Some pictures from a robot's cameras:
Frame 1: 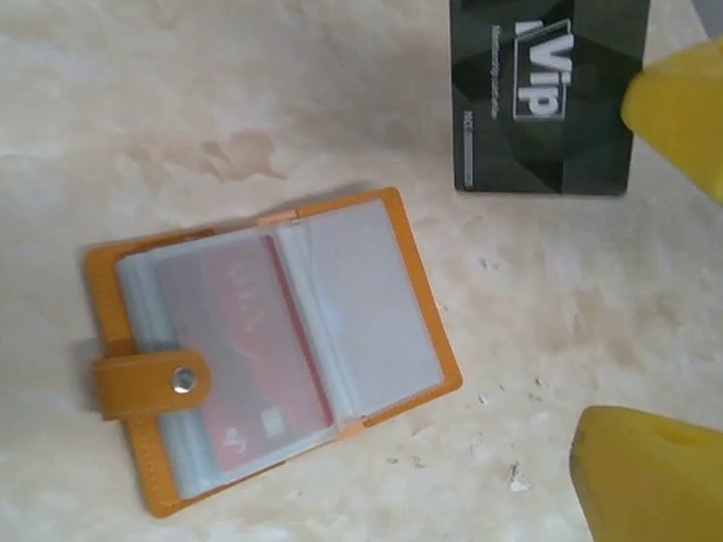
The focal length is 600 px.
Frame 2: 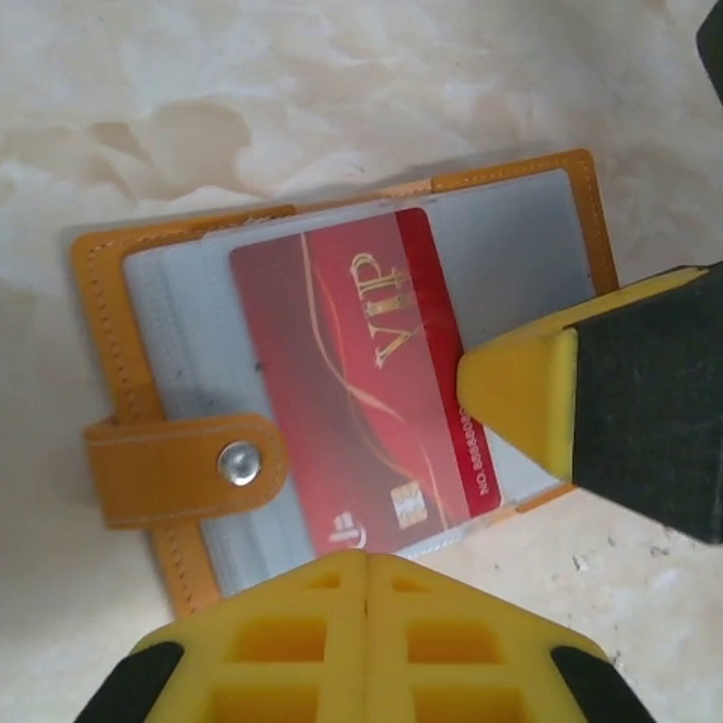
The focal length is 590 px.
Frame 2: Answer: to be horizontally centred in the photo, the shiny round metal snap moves right.
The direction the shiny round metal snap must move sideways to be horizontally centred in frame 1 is right.
